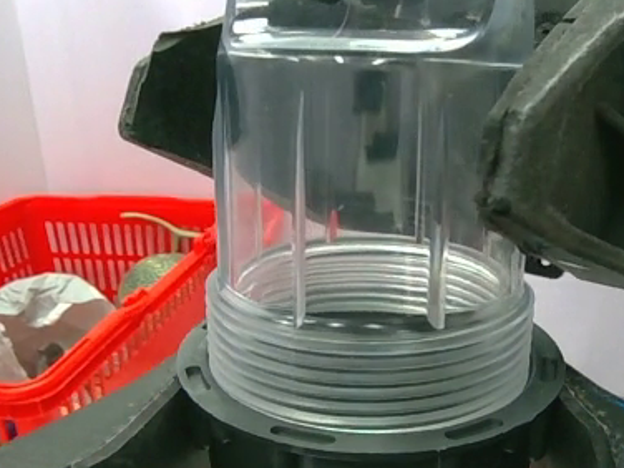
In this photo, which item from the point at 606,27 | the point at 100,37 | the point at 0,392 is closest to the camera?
the point at 606,27

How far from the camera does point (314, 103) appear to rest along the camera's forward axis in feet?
0.285

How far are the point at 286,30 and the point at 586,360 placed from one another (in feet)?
2.634

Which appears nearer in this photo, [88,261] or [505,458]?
[505,458]

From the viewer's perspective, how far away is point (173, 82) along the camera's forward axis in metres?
0.106

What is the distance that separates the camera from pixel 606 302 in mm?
753

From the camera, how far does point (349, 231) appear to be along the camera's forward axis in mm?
91

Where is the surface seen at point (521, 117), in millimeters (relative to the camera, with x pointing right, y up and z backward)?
(24, 14, -74)

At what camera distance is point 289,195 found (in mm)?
92

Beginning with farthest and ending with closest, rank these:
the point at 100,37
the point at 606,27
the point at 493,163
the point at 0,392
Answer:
the point at 100,37 > the point at 0,392 > the point at 606,27 > the point at 493,163

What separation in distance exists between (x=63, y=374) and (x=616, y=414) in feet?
1.440

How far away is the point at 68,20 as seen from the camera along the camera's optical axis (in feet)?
2.782

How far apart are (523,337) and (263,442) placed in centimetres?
4.4

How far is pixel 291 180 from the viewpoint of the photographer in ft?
0.300

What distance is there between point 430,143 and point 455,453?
0.043 meters

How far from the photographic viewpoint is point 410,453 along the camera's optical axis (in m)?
0.087

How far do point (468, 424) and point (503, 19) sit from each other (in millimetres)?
58

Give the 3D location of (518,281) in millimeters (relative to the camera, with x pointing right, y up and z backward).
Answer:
(33, -8, -101)

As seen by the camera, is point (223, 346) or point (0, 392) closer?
point (223, 346)

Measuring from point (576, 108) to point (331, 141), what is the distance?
32mm

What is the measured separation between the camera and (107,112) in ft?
2.874

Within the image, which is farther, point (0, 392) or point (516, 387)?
point (0, 392)

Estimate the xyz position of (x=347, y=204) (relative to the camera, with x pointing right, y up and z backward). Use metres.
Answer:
(0.005, 0.004, -0.090)
